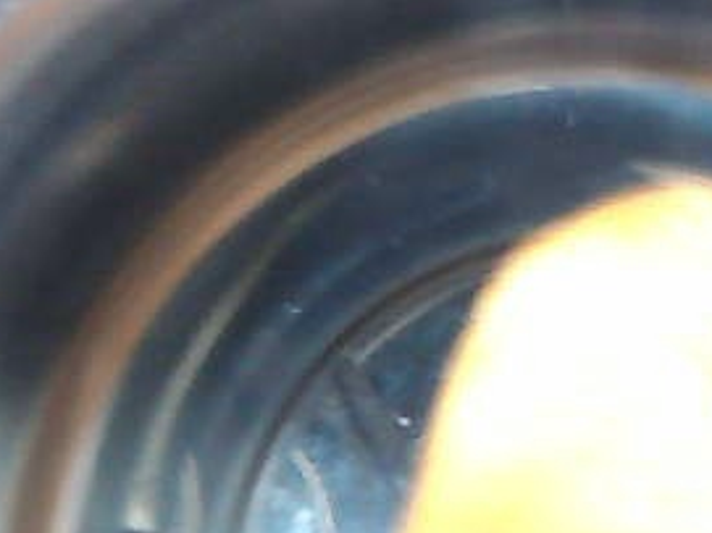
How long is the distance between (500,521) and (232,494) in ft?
0.233

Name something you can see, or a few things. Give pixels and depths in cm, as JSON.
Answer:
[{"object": "potato", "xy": [605, 484], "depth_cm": 14.6}]

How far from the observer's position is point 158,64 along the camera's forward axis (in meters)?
0.175

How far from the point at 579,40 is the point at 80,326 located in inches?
3.48

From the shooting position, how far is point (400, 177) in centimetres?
19.9

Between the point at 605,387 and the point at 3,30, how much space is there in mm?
90

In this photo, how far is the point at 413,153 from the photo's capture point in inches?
7.77

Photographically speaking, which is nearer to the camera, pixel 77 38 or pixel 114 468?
pixel 77 38

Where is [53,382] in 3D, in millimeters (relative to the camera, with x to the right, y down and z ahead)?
(-45, 18, 188)

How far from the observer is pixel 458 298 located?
0.208 metres

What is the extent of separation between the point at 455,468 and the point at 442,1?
0.236 ft

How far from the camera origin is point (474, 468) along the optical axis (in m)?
0.151

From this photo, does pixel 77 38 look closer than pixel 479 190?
Yes

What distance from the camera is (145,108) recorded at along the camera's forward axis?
0.179 metres

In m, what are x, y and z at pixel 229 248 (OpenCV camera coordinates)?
(-0.020, -0.003, 0.198)

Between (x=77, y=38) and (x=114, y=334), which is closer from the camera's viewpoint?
(x=77, y=38)

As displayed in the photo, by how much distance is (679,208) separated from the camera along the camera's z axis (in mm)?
161

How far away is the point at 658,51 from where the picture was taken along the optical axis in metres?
0.184
